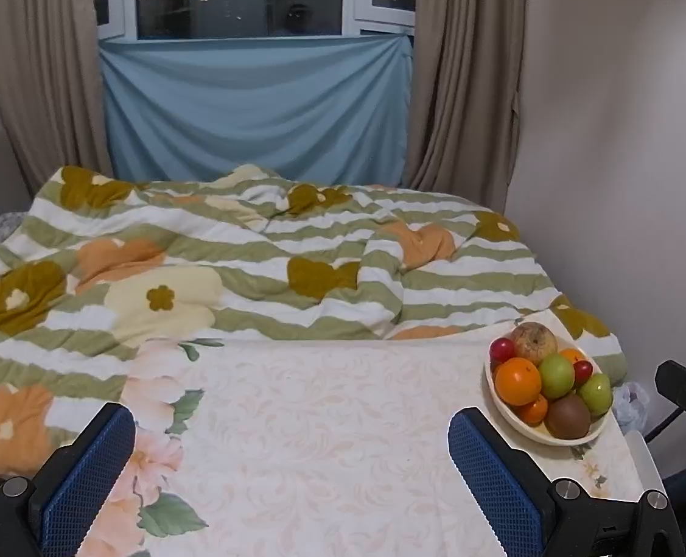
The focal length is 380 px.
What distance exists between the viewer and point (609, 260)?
36.01 inches

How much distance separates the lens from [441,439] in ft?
1.255

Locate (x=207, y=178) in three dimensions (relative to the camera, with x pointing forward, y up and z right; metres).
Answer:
(1.543, 0.453, -0.588)

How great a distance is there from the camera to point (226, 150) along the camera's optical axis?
4.904 ft

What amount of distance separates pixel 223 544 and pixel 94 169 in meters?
1.526

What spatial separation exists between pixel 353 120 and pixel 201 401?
140.6 cm

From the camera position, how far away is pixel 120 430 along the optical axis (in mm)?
88

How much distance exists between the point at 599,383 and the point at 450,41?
1.290 meters

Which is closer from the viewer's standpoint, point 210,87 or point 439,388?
point 439,388

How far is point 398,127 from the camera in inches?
60.75

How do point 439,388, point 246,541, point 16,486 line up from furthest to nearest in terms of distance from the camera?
point 439,388 > point 246,541 > point 16,486

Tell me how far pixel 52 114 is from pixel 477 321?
1598 millimetres

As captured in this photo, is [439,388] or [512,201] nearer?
[439,388]

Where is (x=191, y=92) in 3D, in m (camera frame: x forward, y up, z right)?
(1.328, 0.783, -0.599)

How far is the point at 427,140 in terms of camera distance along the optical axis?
4.813 ft

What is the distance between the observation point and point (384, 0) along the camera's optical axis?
122.5cm

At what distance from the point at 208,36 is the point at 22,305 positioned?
122.1 cm

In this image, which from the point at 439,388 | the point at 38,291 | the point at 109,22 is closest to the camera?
the point at 439,388

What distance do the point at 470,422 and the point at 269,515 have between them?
0.284 meters

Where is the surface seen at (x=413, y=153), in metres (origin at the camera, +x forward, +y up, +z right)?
(1.506, 0.526, 0.306)

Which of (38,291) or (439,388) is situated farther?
(38,291)

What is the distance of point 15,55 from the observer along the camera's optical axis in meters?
0.844

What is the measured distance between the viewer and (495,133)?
1.410 metres
